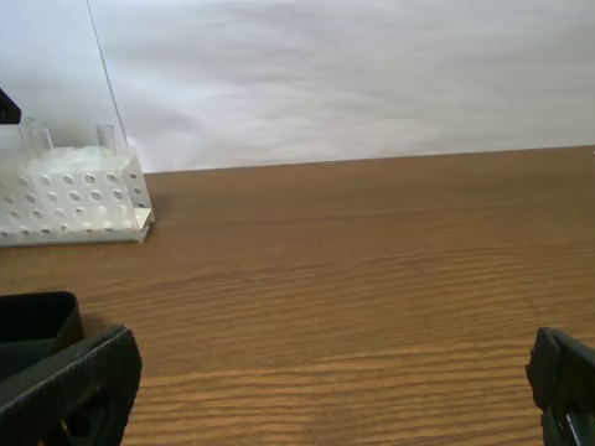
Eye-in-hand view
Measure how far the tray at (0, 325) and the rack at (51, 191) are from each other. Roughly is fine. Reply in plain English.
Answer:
About 15 cm.
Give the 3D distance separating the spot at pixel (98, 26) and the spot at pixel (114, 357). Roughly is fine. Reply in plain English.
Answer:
The distance is about 55 cm.
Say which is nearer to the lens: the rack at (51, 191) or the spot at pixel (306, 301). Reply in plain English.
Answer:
the spot at pixel (306, 301)
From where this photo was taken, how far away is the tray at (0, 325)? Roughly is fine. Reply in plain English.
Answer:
About 34 cm from the camera.
